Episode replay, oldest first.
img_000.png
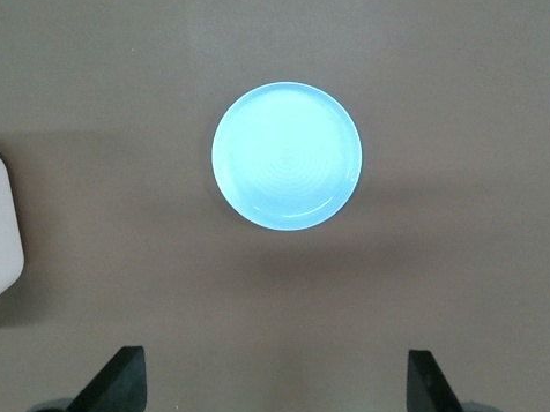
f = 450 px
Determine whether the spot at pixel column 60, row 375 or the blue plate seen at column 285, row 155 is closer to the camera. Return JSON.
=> {"result": "blue plate seen at column 285, row 155"}
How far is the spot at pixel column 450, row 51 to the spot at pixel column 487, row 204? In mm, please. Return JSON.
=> {"result_mm": 204}
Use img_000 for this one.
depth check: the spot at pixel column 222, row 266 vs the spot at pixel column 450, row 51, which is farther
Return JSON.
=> {"result": "spot at pixel column 222, row 266"}
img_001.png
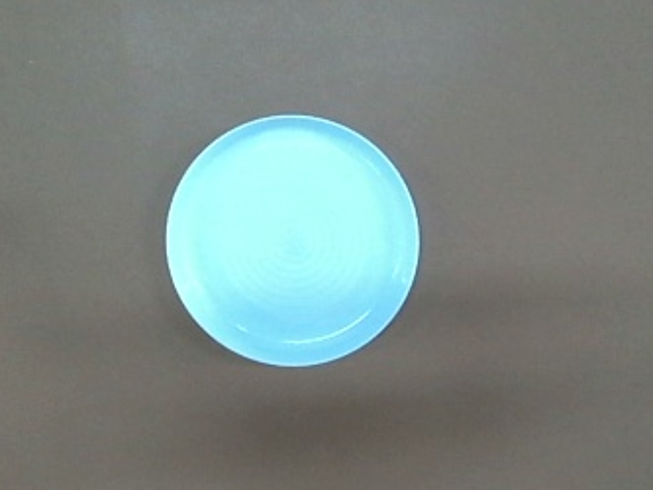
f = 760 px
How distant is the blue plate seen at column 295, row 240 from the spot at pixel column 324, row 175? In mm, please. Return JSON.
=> {"result_mm": 52}
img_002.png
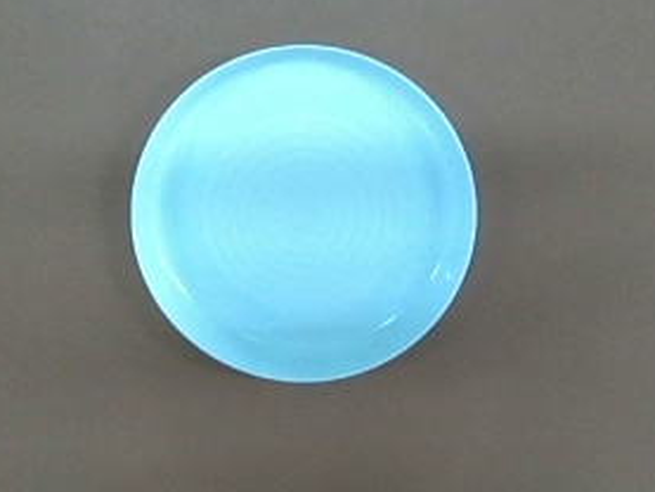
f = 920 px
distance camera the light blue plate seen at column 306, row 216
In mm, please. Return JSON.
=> {"result_mm": 503}
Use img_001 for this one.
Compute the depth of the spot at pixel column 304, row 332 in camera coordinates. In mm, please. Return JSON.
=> {"result_mm": 576}
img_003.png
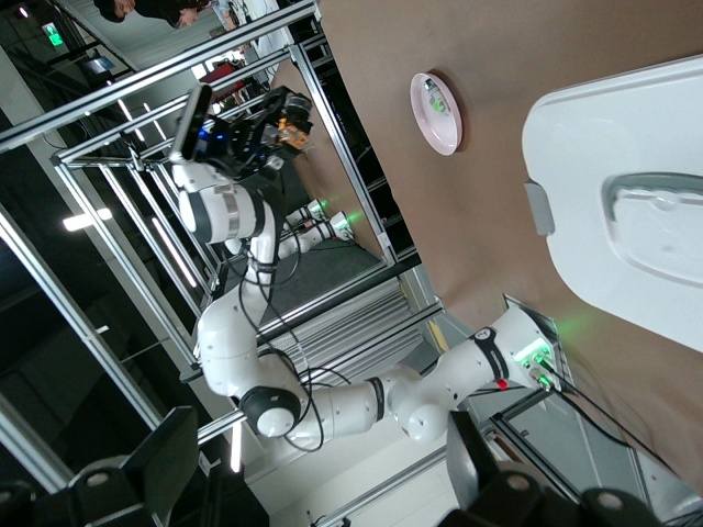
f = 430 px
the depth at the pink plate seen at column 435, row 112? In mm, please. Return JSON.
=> {"result_mm": 916}
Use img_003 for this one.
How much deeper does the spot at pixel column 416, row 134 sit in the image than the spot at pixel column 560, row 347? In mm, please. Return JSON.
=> {"result_mm": 155}
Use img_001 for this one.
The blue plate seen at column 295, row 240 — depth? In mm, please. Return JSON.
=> {"result_mm": 569}
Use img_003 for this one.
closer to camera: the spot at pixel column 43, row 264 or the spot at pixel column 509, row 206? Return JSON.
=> {"result": "spot at pixel column 509, row 206"}
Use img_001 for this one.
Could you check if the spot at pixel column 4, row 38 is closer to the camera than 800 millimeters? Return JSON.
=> {"result": true}
